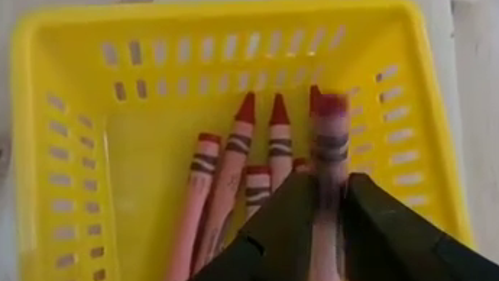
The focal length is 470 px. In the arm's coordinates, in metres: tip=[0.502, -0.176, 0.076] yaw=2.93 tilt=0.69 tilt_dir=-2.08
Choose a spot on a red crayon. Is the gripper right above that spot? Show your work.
Red crayon: at (222, 204)
Spot straight below the gripper: (274, 224)
Offset right in the picture ≈ -0.021 m
Offset up in the picture ≈ 0.006 m
Picture right, in the arm's axes = (cos(yaw), sin(yaw)) = (cos(2.93), sin(2.93)) = (-0.978, 0.210)
Picture up, in the arm's axes = (-sin(yaw), cos(yaw)) = (-0.210, -0.978)
Move = offset right * picture right + offset up * picture up = -0.021 * (-0.978, 0.210) + 0.006 * (-0.210, -0.978) = (0.019, -0.010) m
Target = tip + move = (0.502, -0.176) + (0.019, -0.010) = (0.521, -0.186) m
Distance to move = sqrt(0.019^2 + (-0.010)^2) = 0.021 m
Lined up (within 0.02 m)? 0.021 >= 0.02, so no
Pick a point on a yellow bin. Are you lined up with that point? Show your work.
Yellow bin: at (135, 74)
Spot straight below the gripper: (274, 224)
Offset right in the picture ≈ -0.051 m
Offset up in the picture ≈ 0.043 m
Picture right, in the arm's axes = (cos(yaw), sin(yaw)) = (cos(2.93), sin(2.93)) = (-0.978, 0.210)
Picture up, in the arm's axes = (-sin(yaw), cos(yaw)) = (-0.210, -0.978)
Move = offset right * picture right + offset up * picture up = -0.051 * (-0.978, 0.210) + 0.043 * (-0.210, -0.978) = (0.041, -0.053) m
Target = tip + move = (0.502, -0.176) + (0.041, -0.053) = (0.543, -0.229) m
Distance to move = sqrt(0.041^2 + (-0.053)^2) = 0.067 m
Lined up (within 0.02 m)? 0.067 >= 0.02, so no
